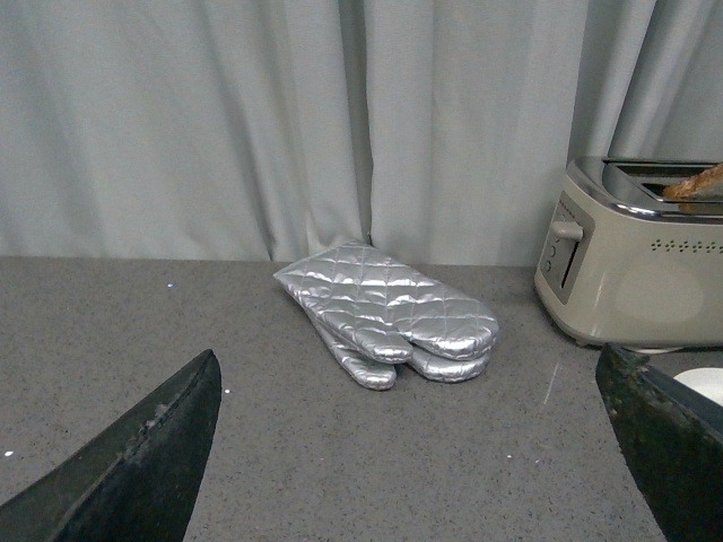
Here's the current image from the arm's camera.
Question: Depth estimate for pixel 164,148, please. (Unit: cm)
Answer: roughly 59.8 centimeters

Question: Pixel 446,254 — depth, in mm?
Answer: roughly 695 millimeters

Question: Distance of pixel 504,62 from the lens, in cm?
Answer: roughly 53.8 centimeters

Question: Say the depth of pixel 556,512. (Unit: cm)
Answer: roughly 36.5 centimeters

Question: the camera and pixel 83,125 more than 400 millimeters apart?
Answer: yes

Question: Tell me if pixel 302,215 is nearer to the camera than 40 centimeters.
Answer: no

